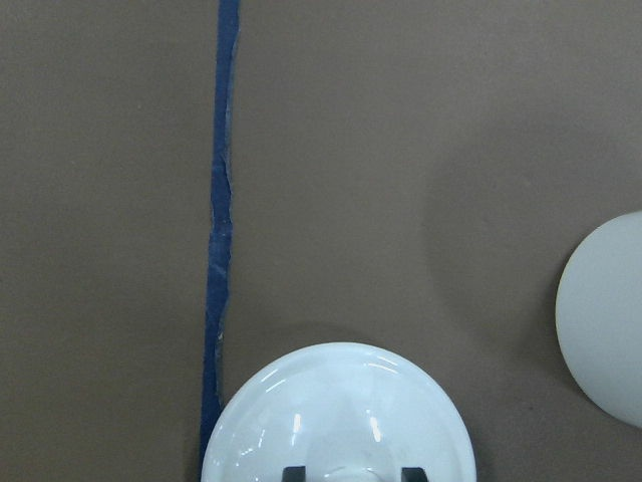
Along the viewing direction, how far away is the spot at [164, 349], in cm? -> About 19.4 cm from the camera.
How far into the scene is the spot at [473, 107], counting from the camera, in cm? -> Looks like 21.8 cm.
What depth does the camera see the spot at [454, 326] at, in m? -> Maybe 0.210 m.
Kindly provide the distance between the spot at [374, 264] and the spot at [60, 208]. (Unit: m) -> My estimate is 0.135 m.
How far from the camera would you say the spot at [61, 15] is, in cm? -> Approximately 20.0 cm.
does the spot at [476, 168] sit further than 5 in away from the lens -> yes
